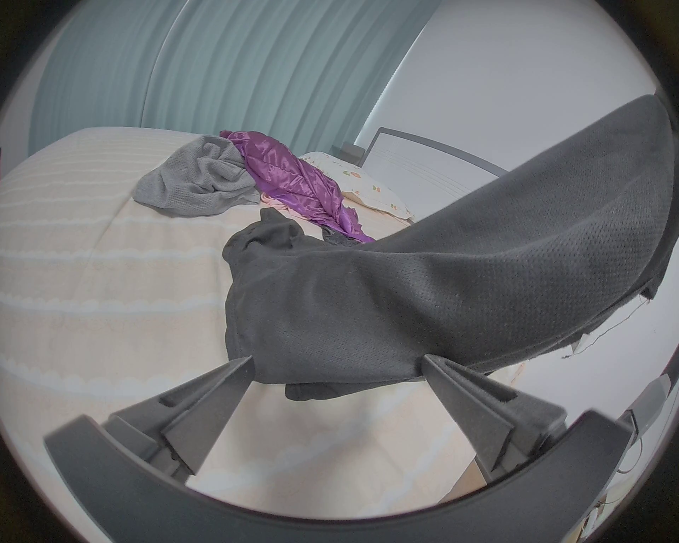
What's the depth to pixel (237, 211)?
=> 31.0 centimeters
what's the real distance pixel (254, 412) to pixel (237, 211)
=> 32.2 centimeters
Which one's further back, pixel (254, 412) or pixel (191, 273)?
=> pixel (191, 273)
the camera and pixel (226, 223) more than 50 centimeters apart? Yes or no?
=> no
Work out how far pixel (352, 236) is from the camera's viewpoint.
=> 41.8 centimeters
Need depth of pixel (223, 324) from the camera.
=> 15.5 centimeters
